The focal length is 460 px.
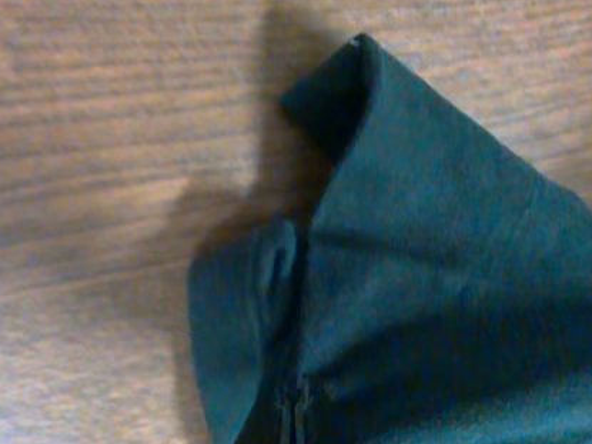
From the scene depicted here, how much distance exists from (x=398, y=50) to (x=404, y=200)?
1.76 inches

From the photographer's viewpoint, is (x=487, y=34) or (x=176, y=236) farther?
(x=487, y=34)

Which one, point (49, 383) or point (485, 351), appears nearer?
point (49, 383)

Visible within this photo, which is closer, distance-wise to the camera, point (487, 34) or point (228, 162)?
point (228, 162)

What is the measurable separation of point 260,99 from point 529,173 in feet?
0.30

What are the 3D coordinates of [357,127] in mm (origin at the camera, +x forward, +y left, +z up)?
(126, -17, 25)

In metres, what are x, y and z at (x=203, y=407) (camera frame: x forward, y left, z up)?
(0.132, 0.027, -0.054)

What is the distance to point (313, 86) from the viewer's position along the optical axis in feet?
0.41

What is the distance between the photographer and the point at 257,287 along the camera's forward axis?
4.51 inches

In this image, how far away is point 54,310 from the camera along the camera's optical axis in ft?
0.38

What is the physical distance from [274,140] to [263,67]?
0.02 m

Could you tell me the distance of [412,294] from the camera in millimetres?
141

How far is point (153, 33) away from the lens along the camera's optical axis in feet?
0.38

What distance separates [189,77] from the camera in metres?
0.12

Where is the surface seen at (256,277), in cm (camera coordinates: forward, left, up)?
(11.5, 1.0, -1.4)

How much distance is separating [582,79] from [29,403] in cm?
20.4

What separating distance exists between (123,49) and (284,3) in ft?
0.14

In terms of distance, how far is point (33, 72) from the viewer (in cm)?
10.7

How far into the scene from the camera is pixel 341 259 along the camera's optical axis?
130mm

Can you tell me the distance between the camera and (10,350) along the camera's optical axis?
0.12 meters
